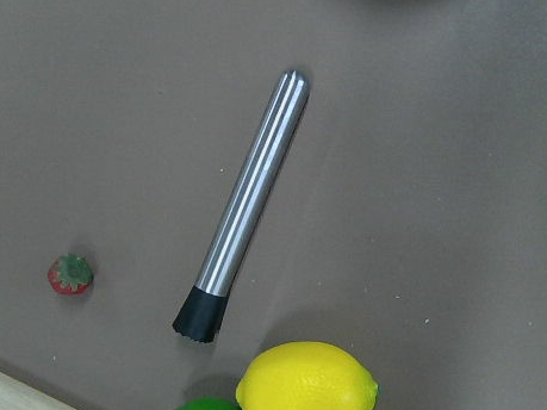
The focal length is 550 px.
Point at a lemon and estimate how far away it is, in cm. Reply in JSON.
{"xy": [305, 395], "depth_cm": 33.6}
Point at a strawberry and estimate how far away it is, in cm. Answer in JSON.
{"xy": [69, 275], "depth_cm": 42.7}
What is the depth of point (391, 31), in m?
0.394
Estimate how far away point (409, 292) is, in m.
0.377
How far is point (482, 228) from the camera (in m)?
0.366
